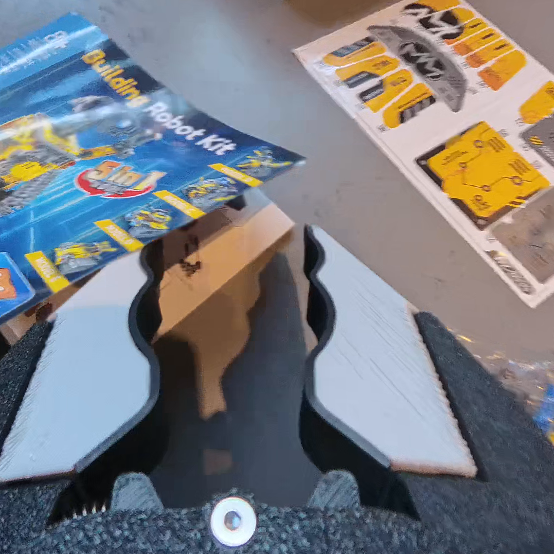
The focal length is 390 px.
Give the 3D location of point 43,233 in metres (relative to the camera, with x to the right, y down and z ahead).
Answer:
(-0.084, -0.016, 0.131)

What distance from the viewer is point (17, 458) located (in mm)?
59

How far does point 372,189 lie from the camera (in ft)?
0.685

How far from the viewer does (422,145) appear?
22.4 centimetres

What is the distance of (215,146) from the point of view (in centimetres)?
15.9

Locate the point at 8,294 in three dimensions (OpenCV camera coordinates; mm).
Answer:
(-86, 5, 116)

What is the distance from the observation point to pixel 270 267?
0.185 metres

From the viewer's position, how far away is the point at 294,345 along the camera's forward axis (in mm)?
174

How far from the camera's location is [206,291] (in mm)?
176

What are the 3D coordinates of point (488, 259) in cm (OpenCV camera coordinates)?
(10.0, -1.0, 20.3)

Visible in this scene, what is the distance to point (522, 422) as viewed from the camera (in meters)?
0.075

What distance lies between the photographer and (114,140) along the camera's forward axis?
0.165m
